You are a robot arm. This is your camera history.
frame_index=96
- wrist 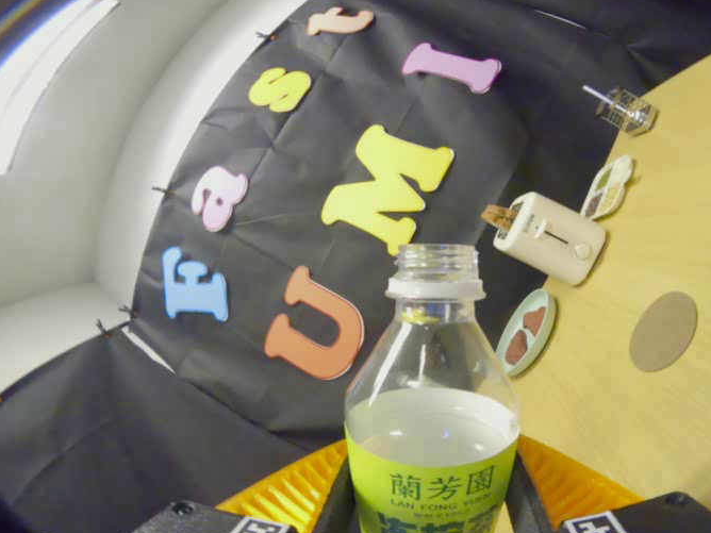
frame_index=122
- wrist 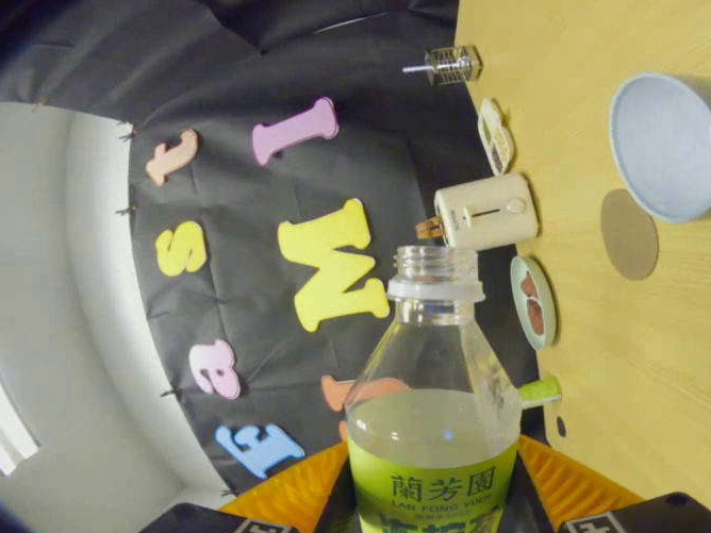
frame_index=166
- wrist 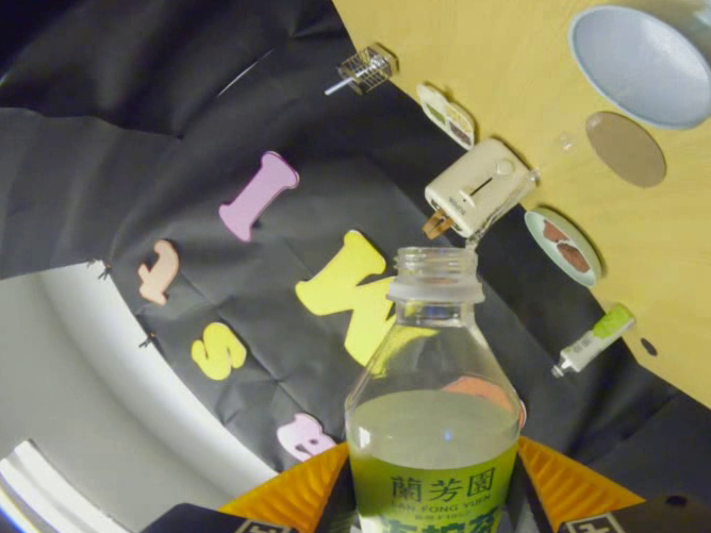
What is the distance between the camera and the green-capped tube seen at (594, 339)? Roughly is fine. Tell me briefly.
Close to 560 millimeters.
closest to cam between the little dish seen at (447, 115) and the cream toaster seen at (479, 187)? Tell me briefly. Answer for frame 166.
the cream toaster
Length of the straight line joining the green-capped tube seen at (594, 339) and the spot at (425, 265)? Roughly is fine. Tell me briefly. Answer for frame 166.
Somewhere around 673 millimeters.
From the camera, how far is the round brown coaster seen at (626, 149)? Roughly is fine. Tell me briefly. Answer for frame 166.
Approximately 281 millimeters.
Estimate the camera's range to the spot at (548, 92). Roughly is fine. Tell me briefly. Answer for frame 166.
326 millimeters.
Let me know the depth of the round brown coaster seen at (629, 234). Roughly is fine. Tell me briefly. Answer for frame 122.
289 millimeters from the camera.
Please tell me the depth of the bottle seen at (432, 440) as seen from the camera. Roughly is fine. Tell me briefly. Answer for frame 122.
The bottle seen at (432, 440) sits about 79 millimeters away.
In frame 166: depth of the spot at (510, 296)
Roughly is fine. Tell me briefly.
The spot at (510, 296) sits about 807 millimeters away.
